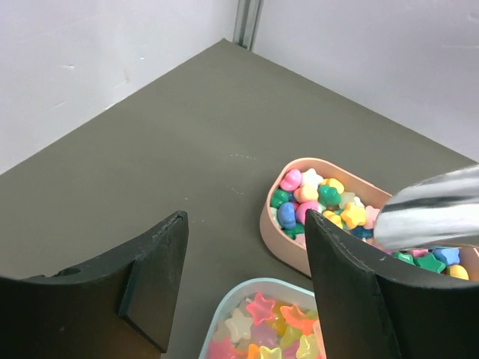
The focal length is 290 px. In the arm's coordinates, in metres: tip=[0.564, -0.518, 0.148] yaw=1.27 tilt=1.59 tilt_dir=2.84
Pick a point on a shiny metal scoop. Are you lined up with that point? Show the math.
Shiny metal scoop: pixel (435, 211)
Going straight down, the gripper lands at: (224, 297)
Gap right in the image: about 0.138 m
Gap up in the image: about 0.034 m
Image right, in the arm's axes = (cos(yaw), sin(yaw)) = (cos(1.27), sin(1.27)) = (0.296, 0.955)
Image up, in the arm's axes = (-sin(yaw), cos(yaw)) = (-0.955, 0.296)
Move = gap right * image right + gap up * image up = 0.138 * (0.296, 0.955) + 0.034 * (-0.955, 0.296) = (0.008, 0.142) m
Goal = tip + move = (0.564, -0.518) + (0.008, 0.142) = (0.572, -0.376) m
Length of the move = sqrt(0.008^2 + 0.142^2) = 0.142 m
Lined up (within 0.02 m)? 0.142 >= 0.02, so no
